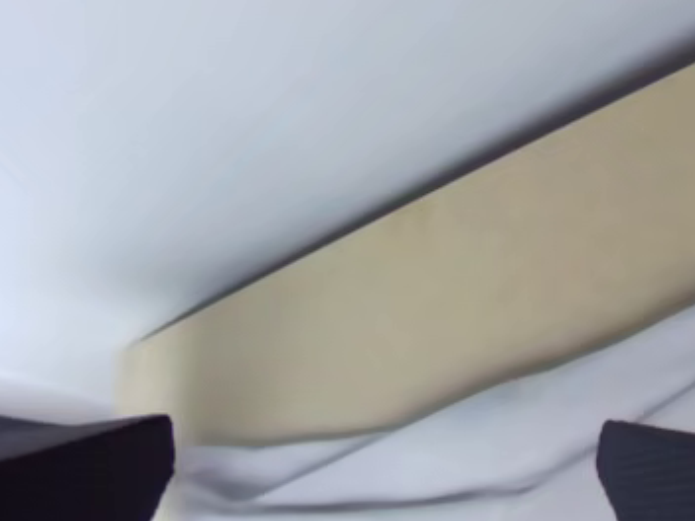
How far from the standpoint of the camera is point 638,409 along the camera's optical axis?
30.1 centimetres

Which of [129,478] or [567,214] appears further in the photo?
[567,214]

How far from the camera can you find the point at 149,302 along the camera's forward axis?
780mm

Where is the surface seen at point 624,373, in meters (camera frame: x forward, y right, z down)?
(0.309, 0.135, 0.056)

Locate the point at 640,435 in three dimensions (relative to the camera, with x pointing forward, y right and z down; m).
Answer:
(0.091, 0.043, 0.026)

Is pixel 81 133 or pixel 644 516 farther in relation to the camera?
pixel 81 133

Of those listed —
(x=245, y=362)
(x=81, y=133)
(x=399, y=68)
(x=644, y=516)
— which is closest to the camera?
(x=644, y=516)

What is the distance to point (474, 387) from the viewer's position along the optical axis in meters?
0.41

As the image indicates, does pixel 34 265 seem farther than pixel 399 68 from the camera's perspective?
Yes

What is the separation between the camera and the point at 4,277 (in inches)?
27.51

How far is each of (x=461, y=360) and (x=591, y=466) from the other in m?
0.12

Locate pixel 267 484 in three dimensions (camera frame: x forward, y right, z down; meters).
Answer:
(0.560, -0.070, 0.192)

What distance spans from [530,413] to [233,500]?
1.162ft

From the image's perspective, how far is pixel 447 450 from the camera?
1.267 feet

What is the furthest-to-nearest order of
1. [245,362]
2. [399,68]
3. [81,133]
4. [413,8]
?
[245,362] > [81,133] > [399,68] > [413,8]

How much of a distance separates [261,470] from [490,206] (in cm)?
31.0

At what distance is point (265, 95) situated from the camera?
0.42 meters

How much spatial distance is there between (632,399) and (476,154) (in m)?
0.24

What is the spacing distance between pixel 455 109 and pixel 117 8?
8.88 inches

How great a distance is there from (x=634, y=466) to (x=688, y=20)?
0.34 metres

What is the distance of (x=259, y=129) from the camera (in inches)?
18.05

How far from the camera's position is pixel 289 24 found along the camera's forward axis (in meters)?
0.36

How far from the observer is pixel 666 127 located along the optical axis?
1.101 ft
